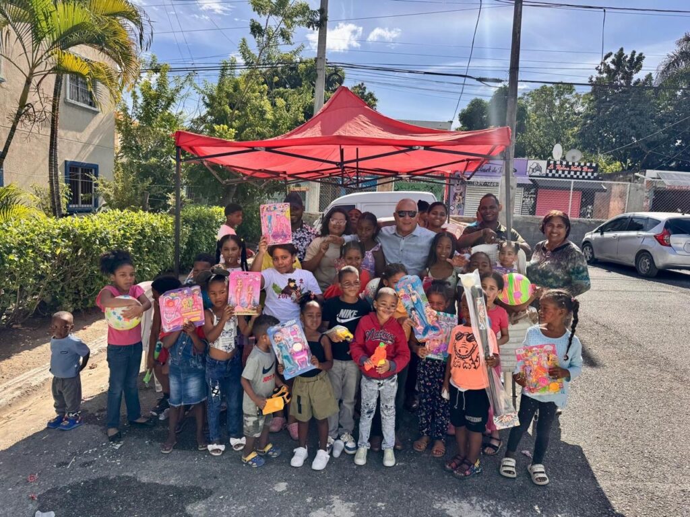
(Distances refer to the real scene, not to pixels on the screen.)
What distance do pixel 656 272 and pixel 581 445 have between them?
9140 mm

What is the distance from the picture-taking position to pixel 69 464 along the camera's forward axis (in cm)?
313

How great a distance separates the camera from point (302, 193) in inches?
661

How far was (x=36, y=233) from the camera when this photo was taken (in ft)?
16.6

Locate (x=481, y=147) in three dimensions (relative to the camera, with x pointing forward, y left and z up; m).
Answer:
(4.61, -1.40, 1.14)

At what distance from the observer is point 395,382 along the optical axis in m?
3.34

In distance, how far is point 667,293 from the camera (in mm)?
9102

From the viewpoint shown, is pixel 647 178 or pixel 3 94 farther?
pixel 647 178

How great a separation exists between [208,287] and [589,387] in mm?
3954

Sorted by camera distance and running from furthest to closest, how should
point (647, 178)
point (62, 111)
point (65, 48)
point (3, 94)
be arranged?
point (647, 178) > point (62, 111) > point (3, 94) > point (65, 48)

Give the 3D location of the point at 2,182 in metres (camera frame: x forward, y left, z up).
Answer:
(9.55, 7.30, 1.63)

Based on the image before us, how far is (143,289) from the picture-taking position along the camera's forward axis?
370 cm

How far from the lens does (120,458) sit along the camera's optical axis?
3215mm

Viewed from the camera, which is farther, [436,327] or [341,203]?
[341,203]

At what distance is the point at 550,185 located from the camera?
20.5 meters

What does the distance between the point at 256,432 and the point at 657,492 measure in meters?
2.73

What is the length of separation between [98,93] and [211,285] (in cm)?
640

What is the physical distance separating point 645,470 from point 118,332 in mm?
4010

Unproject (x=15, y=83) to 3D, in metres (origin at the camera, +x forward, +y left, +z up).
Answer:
(9.73, 7.15, 3.81)

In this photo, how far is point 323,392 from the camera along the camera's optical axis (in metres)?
3.29

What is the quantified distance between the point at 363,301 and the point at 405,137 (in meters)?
1.70

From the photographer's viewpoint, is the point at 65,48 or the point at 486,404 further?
the point at 65,48

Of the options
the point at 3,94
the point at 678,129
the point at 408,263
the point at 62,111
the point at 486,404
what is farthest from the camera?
the point at 678,129
